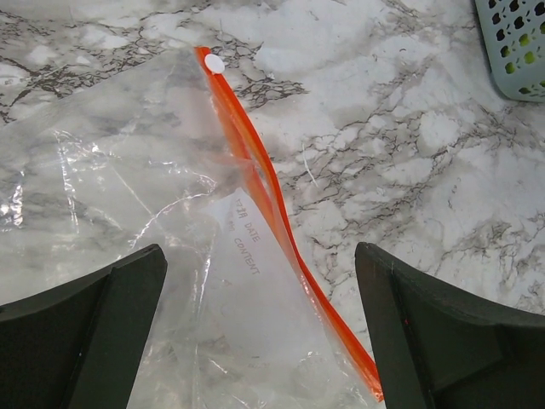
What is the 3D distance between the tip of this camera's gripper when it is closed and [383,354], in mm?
65

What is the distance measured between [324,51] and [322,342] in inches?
10.45

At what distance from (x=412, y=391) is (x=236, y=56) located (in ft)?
0.877

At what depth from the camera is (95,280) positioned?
9.7 centimetres

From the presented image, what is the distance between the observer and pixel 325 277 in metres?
0.281

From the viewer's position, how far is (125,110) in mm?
232

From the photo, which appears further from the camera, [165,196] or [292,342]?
[292,342]

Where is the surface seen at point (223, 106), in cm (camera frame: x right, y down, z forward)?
(-3.9, -7.6, 24.8)

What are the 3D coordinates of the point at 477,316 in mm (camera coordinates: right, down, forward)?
(42, 22, 68)

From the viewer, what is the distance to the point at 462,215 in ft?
1.216

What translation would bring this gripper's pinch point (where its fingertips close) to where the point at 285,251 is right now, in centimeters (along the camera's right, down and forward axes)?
(1.5, 1.5, 11.3)

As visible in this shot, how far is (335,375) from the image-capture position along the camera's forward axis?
270mm

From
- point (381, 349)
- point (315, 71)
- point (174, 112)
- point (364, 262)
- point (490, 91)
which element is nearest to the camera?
point (381, 349)

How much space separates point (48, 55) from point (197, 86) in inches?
3.85

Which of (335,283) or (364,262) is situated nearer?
(364,262)

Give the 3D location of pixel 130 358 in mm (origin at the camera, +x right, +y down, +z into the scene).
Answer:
(-49, 50, 112)

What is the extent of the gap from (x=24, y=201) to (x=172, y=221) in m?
0.088

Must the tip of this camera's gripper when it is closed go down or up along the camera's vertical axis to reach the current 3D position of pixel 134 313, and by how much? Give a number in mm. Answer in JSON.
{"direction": "down", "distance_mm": 18}

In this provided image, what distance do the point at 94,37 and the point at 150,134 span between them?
77 mm

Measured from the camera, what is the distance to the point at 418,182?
348mm

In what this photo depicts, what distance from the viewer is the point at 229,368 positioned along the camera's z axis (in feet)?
0.771

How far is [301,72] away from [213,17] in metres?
0.087

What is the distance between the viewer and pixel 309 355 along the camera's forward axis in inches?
10.36

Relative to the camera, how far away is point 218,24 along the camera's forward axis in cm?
27.5

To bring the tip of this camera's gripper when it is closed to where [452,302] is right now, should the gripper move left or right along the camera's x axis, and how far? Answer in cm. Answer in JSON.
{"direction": "right", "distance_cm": 5.0}

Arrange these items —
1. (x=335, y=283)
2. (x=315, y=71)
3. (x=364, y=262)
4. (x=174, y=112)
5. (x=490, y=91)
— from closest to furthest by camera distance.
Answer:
(x=364, y=262) < (x=174, y=112) < (x=335, y=283) < (x=315, y=71) < (x=490, y=91)
